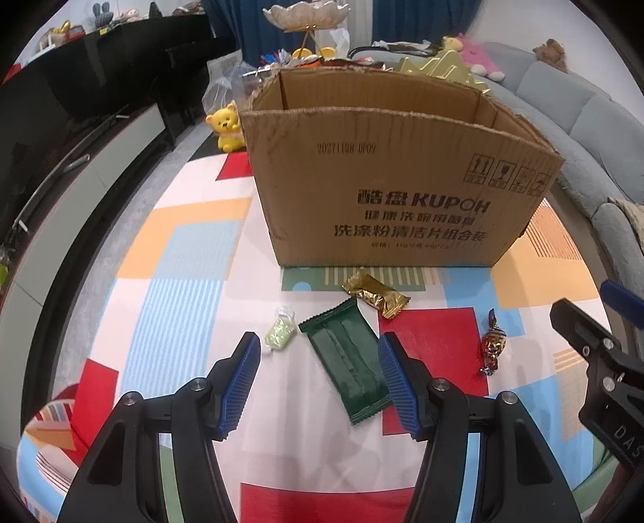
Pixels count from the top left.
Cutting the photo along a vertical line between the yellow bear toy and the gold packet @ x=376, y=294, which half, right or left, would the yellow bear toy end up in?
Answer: left
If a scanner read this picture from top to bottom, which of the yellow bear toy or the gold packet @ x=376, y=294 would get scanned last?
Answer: the gold packet
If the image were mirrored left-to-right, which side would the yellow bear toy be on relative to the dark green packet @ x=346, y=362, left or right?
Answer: right
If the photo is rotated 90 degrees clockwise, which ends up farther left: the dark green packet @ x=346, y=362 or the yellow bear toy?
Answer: the dark green packet
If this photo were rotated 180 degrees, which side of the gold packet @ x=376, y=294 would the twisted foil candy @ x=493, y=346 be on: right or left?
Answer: left
